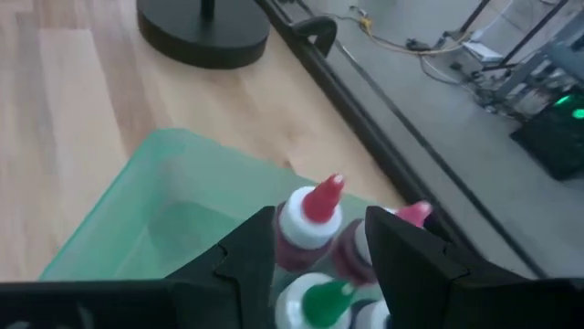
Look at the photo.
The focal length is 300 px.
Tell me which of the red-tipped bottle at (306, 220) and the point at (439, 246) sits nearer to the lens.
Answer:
point at (439, 246)
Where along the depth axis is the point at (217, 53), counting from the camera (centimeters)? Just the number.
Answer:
31.6
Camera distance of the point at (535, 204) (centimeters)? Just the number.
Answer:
177.2
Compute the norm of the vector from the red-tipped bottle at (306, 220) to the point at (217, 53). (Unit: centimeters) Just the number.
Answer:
24.8
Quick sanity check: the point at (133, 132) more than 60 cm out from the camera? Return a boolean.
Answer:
false
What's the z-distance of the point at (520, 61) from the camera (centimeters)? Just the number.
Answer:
257.3
